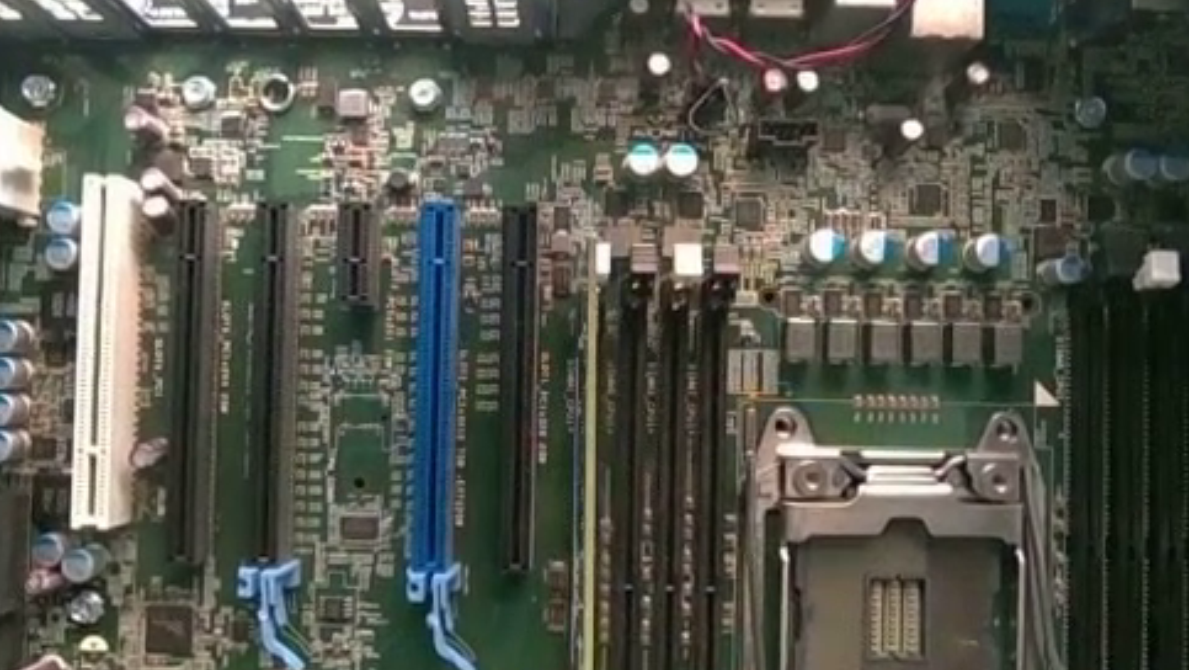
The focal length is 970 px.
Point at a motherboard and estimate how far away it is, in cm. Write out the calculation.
Position in the image: (441, 385)
Edge pixels: (17, 485), (1099, 430)
Size in the image = sqrt((1099 - 17)^2 + (485 - 430)^2) = 1083 px
Real size: about 27.4 cm
Distance from the camera = focal length * real size / size in the image = 970 * 27.4 / 1083 = 24.5 cm
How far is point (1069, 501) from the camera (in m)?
0.244
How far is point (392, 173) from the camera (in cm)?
24.5
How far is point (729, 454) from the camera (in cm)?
24.4
